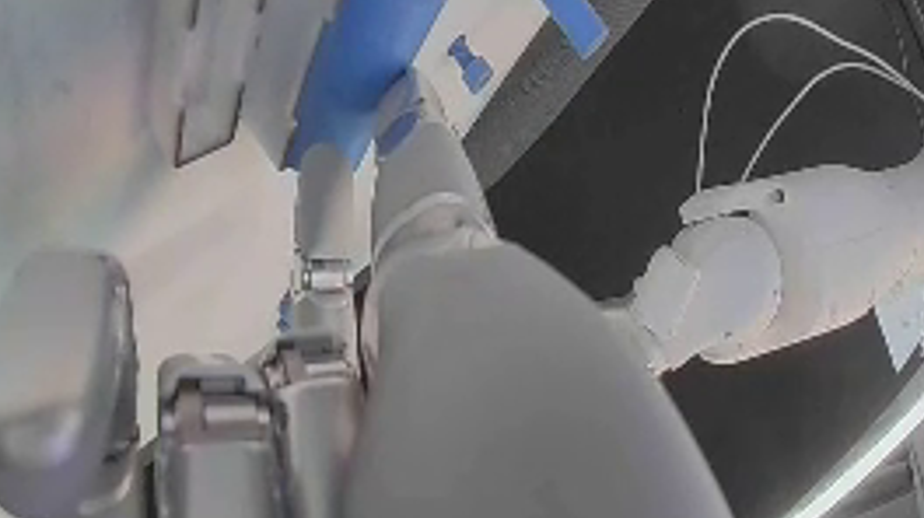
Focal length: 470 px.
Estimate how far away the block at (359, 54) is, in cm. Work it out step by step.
Physical size ~ 2.3 cm
Edges: (319, 36), (405, 74)
Size in pixels = sqrt((405 - 319)**2 + (74 - 36)**2) = 94 px
Distance from the camera = focal length * physical size / size in pixels = 470 * 2.3 / 94 = 11.5 cm
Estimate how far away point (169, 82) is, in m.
0.09
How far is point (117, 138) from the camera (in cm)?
10.1
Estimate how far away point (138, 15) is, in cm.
8.1
